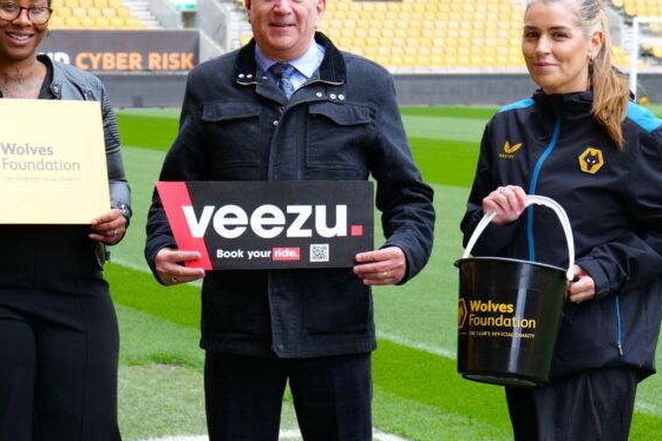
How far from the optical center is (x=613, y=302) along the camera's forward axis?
343cm

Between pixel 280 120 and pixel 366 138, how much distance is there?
236mm

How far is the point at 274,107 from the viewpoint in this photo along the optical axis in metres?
3.59

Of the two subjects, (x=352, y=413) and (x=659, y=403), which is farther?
(x=659, y=403)

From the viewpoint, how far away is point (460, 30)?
111ft

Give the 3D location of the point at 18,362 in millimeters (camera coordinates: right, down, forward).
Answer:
(-783, 357, 3550)

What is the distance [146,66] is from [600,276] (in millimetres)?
26448

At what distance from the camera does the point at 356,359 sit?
3657 millimetres

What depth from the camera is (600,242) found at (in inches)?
136

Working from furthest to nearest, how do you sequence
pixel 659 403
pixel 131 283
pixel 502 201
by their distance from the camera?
pixel 131 283, pixel 659 403, pixel 502 201

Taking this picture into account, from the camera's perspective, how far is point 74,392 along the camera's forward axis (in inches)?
143

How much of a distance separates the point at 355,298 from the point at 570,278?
1.92 ft

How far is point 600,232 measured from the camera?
3.46 metres

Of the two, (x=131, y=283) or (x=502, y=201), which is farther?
(x=131, y=283)

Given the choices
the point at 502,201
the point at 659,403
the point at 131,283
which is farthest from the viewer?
the point at 131,283

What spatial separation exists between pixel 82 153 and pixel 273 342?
2.24 feet

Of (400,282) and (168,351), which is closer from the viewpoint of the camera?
(400,282)

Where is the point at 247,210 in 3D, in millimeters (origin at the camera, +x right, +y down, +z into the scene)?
(-205, -25, 3484)

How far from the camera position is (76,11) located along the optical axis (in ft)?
99.4

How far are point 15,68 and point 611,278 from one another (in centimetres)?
159

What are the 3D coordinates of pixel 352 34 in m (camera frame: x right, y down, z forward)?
(0.48, -4.22, 32.40)

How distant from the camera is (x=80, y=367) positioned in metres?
3.64

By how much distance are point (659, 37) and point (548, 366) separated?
108 feet
